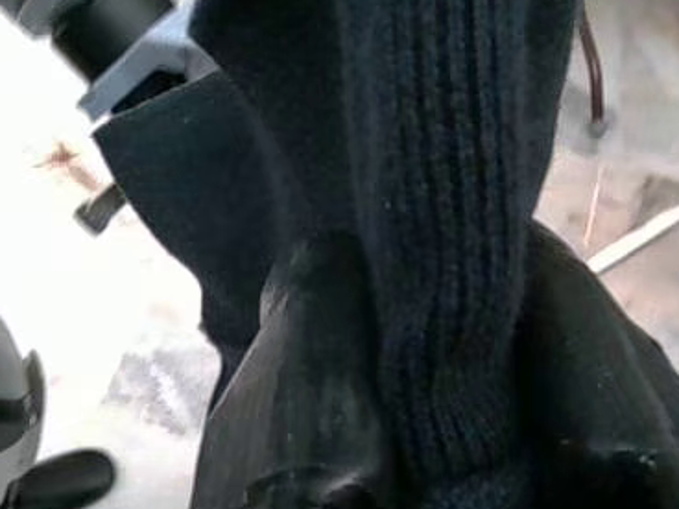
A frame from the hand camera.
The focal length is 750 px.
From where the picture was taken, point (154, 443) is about 90.3 cm away.
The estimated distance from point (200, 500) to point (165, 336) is 93.9 cm.
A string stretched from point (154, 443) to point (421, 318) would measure 89.9 cm.
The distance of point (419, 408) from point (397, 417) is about 0.2 cm.
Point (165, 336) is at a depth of 97.5 cm.
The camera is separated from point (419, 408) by 6.3 cm.
